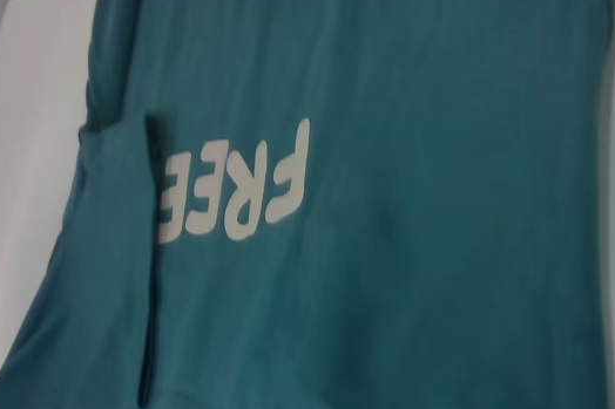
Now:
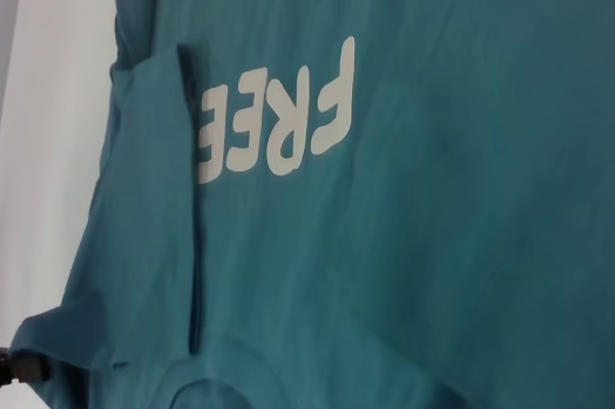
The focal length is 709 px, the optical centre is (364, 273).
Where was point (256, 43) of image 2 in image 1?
[220, 117]
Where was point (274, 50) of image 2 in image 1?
[236, 125]
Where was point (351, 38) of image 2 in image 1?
[306, 119]
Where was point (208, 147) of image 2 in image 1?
[169, 209]
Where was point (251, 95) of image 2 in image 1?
[212, 164]
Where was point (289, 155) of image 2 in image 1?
[245, 221]
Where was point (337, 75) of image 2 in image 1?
[292, 152]
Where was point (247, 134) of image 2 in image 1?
[206, 199]
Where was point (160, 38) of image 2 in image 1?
[129, 104]
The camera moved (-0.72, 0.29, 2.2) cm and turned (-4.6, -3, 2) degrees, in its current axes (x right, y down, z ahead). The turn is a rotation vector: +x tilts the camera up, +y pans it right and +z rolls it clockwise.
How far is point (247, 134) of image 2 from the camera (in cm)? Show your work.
Same point in image 1: (206, 199)
Lens distortion: small
With the camera's turn undone = (206, 199) rotated by (4.6, 3, -2) degrees = (240, 147)
Shift in y = 147 - 134 = 13 px
Pixels from centre = 147 - 273 = -126 px
Depth = (focal length * move down - pixels from centre * move ahead) / shift = (709 * 0.29 - (-126) * 2.2) / 13 = (205.61 - (-277.2)) / 13 = 482.81 / 13 = 37.1 cm
